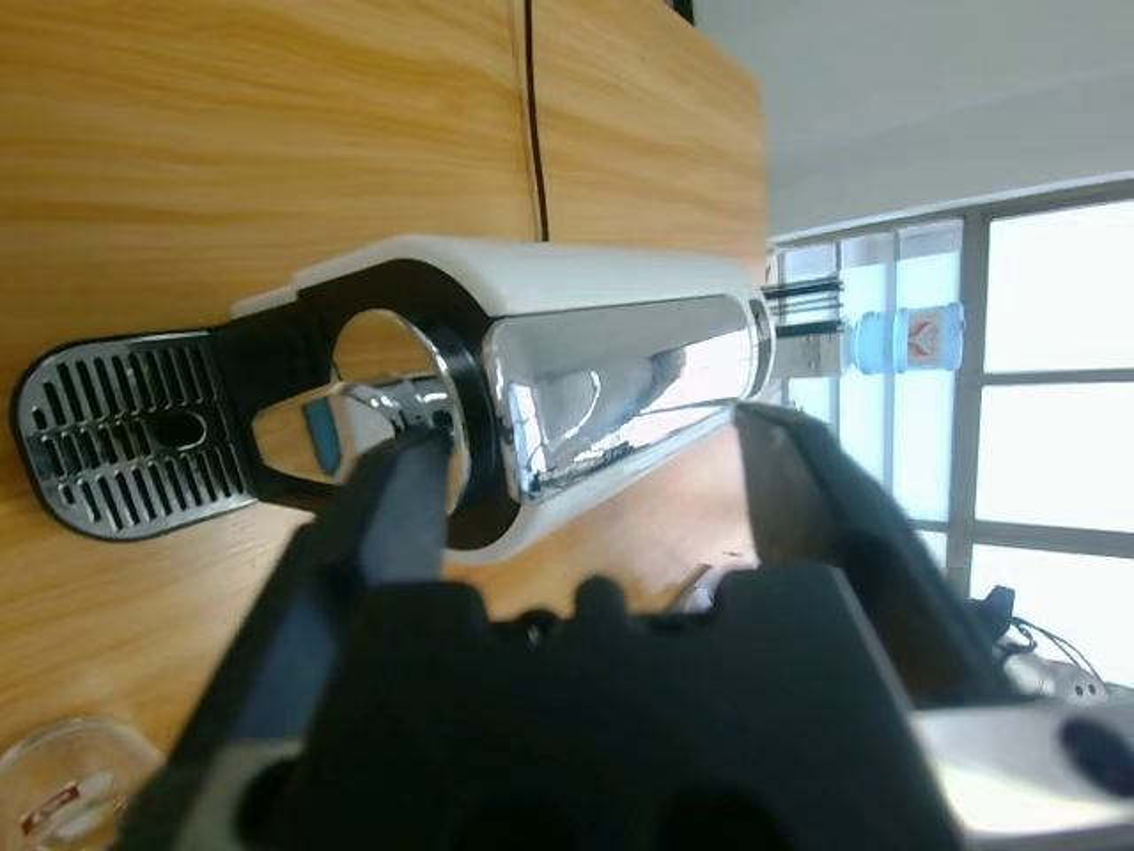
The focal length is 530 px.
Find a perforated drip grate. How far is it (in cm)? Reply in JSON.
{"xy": [124, 429], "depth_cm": 21.6}
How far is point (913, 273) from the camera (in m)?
2.013
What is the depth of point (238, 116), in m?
0.265
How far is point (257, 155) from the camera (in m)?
0.273
